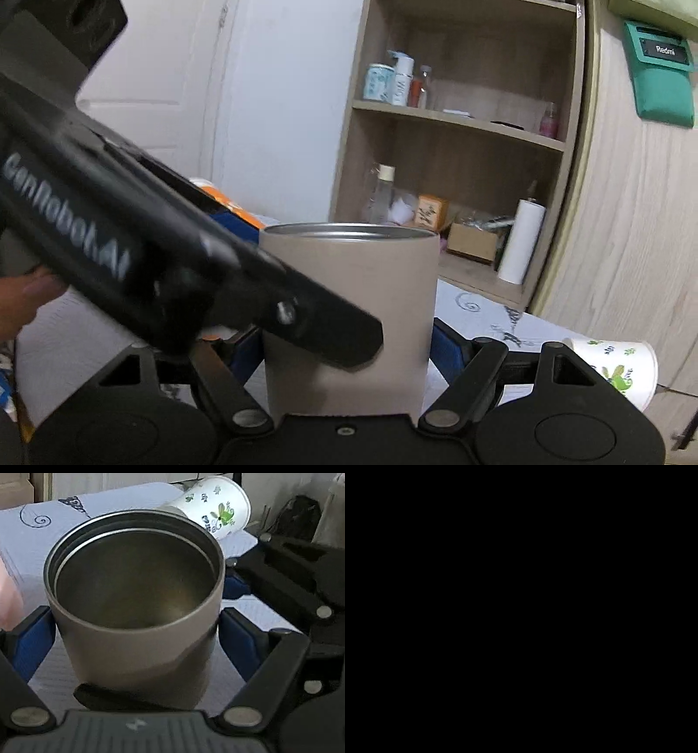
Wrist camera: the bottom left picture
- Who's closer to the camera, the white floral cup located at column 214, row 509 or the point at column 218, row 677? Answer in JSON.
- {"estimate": "point at column 218, row 677"}
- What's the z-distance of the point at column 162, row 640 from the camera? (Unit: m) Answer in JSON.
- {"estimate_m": 0.122}
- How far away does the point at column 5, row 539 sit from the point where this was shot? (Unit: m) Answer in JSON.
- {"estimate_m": 0.313}
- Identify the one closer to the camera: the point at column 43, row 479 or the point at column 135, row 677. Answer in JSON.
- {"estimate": "point at column 135, row 677"}
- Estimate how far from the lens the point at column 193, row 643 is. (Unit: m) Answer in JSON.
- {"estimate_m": 0.132}
